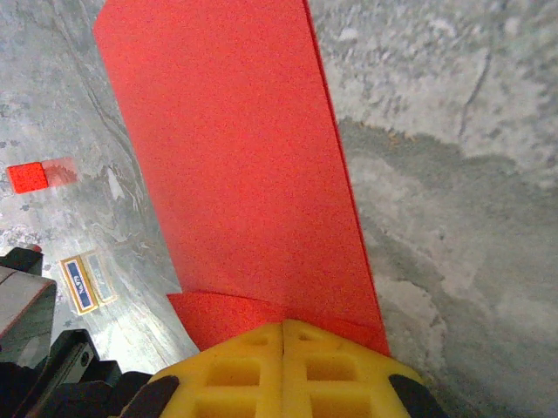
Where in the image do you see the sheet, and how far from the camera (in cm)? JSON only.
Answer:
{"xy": [245, 157], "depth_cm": 8.6}

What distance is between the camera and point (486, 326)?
0.053 meters

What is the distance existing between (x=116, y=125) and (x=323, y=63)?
123 millimetres

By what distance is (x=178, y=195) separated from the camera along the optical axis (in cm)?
12.2

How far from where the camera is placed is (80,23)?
148 millimetres

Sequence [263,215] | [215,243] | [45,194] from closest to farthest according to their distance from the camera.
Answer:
[263,215] → [215,243] → [45,194]

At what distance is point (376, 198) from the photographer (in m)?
0.061

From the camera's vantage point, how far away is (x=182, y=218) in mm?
125

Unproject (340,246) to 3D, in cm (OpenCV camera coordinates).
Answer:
(1.2, 0.8, 7.0)

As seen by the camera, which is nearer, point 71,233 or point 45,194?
point 71,233

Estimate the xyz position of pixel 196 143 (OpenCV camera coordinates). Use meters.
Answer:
(-0.025, -0.020, 0.102)

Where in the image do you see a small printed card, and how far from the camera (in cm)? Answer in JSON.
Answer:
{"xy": [84, 280], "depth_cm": 35.0}

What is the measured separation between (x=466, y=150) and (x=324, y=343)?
51mm

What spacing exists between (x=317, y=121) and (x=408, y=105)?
1.8 centimetres

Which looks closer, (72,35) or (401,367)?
(401,367)

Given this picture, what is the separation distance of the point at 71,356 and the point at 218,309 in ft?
0.255

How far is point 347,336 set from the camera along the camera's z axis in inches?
3.03

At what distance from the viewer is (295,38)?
0.064 m

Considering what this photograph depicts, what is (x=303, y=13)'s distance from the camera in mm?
61
